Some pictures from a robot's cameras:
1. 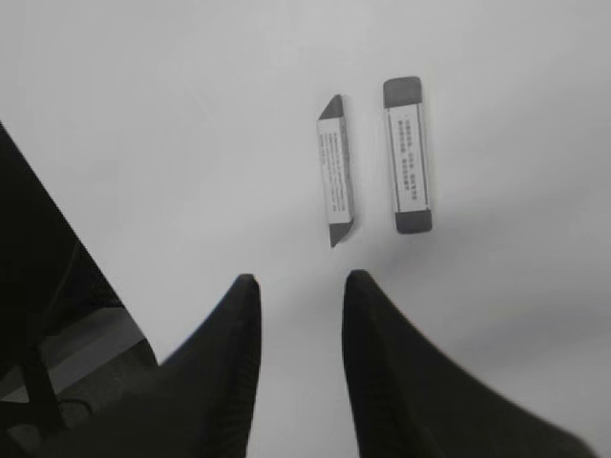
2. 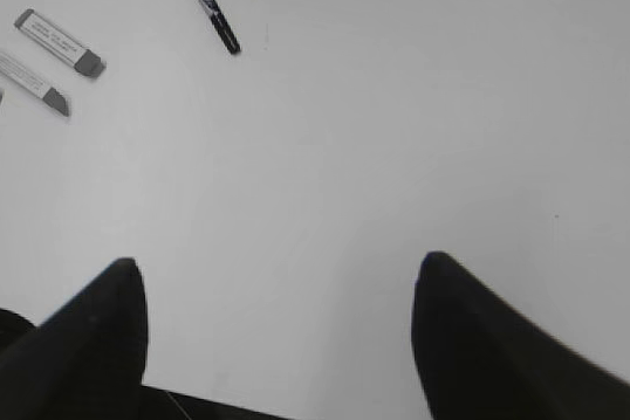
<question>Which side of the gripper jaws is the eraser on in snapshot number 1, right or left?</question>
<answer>Right.</answer>
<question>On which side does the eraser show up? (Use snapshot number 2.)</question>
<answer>Left.</answer>
